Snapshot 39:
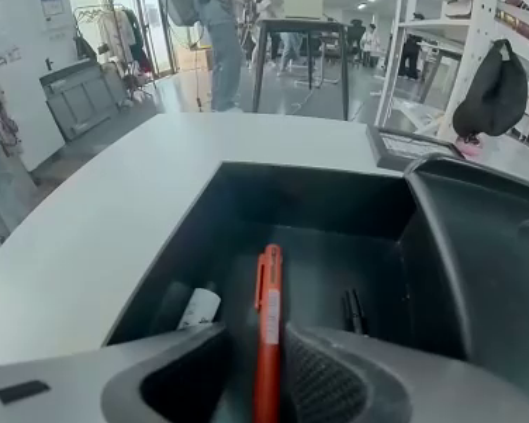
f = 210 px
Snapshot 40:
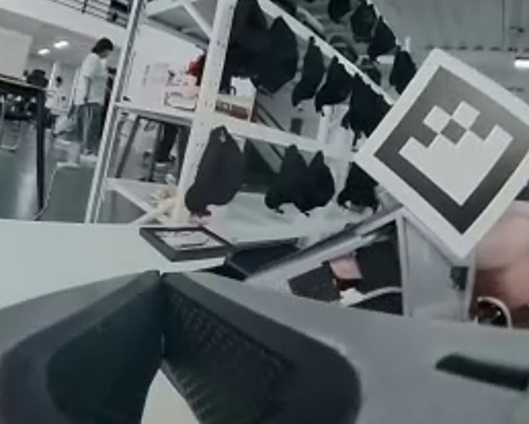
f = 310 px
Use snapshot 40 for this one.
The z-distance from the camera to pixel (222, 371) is 0.093 metres.
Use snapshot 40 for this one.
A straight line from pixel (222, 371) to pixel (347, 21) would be 1.733 metres long.
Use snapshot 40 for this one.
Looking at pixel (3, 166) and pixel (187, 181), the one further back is pixel (3, 166).
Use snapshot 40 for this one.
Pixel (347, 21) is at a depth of 1.439 metres.
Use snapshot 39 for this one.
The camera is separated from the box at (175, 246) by 0.099 metres.
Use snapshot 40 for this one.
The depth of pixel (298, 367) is 0.076 metres.
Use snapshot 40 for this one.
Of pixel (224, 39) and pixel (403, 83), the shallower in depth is pixel (224, 39).
